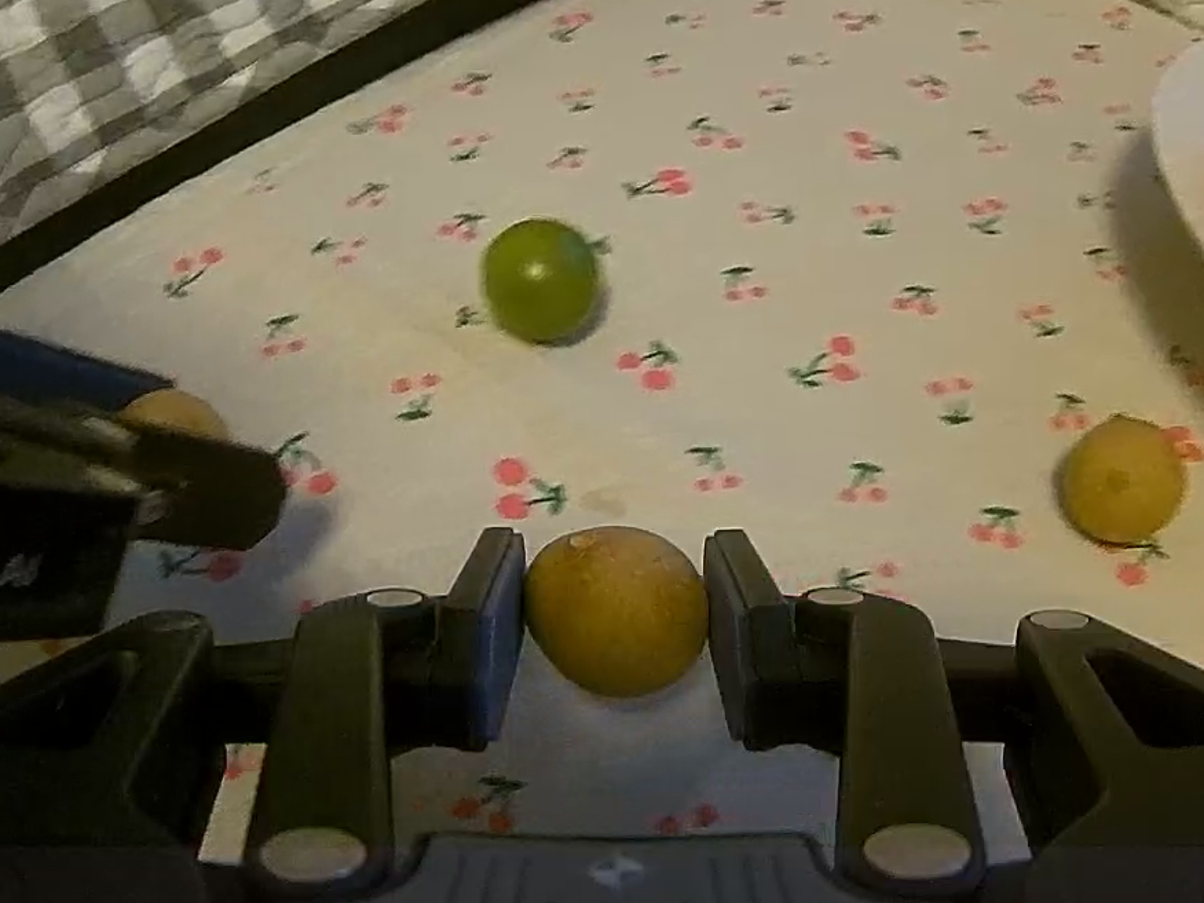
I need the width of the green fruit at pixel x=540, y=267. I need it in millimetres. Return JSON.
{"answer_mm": 27}

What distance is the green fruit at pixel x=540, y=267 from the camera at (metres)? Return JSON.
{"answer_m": 0.226}

